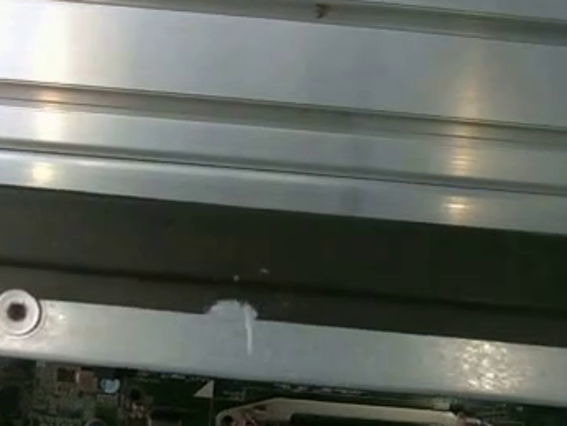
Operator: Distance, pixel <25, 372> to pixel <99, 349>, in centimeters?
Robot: roughly 16.6 cm
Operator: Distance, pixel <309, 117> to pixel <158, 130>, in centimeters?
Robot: roughly 5.8 cm
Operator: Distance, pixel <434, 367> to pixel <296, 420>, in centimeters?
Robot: roughly 16.0 cm
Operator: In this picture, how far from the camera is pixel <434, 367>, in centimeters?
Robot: 7.3 cm, roughly.
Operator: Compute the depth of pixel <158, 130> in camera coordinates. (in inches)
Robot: It's roughly 9.6 in from the lens.
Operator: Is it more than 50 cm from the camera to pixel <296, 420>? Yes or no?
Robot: no
